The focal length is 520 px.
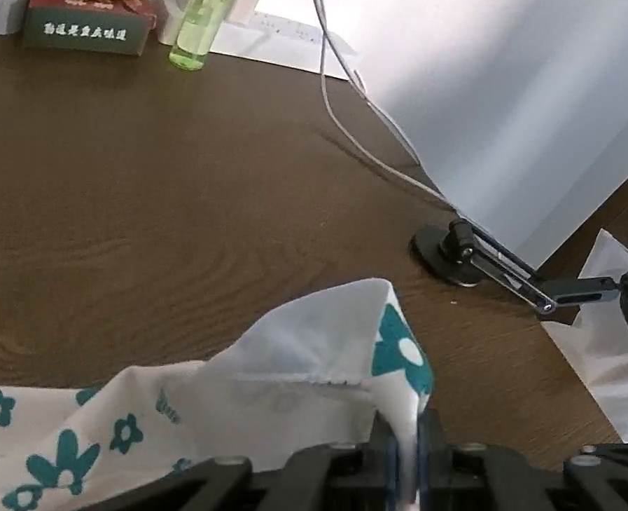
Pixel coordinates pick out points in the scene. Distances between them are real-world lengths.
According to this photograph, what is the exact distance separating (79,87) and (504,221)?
0.81 metres

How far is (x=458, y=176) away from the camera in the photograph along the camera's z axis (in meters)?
0.78

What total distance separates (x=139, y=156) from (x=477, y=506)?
0.27m

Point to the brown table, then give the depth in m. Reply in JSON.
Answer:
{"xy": [125, 186], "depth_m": 0.266}

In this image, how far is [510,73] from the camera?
25.84 inches

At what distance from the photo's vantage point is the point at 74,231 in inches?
8.96

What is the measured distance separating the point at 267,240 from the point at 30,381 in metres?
0.15

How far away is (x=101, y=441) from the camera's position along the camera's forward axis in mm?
160

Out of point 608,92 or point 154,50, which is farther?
point 608,92

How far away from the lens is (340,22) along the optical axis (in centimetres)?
52.3

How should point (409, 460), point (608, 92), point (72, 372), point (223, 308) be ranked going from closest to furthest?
point (409, 460) < point (72, 372) < point (223, 308) < point (608, 92)

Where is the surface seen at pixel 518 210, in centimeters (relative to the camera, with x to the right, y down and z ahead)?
(38.2, -8.8, 91.8)

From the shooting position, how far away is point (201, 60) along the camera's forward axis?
40.0 cm

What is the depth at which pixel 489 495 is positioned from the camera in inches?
3.14

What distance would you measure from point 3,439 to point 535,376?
11.36 inches

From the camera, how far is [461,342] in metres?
0.29

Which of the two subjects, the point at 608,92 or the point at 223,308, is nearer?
the point at 223,308

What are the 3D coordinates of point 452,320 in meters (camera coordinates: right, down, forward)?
(0.083, 0.039, 0.302)
